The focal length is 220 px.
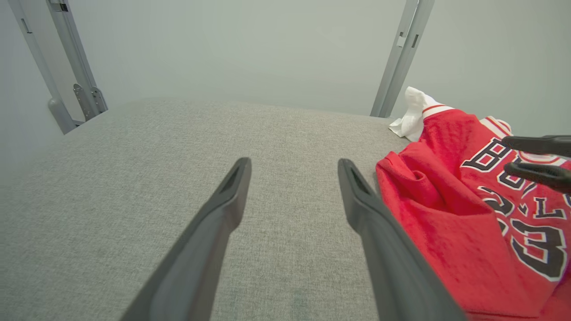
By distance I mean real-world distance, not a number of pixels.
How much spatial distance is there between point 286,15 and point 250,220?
1.951 feet

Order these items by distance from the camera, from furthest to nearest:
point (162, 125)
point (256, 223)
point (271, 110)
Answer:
1. point (271, 110)
2. point (162, 125)
3. point (256, 223)

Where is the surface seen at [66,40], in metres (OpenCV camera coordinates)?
(-0.693, -0.361, 0.651)

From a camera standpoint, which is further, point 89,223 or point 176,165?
point 176,165

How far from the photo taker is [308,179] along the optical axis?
257 mm

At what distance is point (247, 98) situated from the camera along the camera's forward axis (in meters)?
0.744

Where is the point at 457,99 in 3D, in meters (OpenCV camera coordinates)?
(0.572, -0.182, 0.700)

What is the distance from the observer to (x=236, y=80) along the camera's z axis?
71.3 cm

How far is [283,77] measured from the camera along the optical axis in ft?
2.282

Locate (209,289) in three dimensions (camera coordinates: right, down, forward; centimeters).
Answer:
(-2.3, 4.1, 6.5)

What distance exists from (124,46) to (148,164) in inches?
25.20

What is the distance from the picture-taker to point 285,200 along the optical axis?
0.753ft

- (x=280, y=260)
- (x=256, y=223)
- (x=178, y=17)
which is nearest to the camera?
(x=280, y=260)

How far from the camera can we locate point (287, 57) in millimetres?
661

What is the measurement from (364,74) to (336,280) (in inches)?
25.44

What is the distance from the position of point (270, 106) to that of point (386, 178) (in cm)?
27.3

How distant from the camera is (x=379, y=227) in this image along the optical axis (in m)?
0.070

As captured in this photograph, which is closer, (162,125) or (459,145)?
(459,145)

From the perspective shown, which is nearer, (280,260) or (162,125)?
(280,260)

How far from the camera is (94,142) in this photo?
0.295 metres

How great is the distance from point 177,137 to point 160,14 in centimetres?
52.7

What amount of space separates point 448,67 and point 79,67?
1.202 metres

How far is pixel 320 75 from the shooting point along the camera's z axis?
684 mm
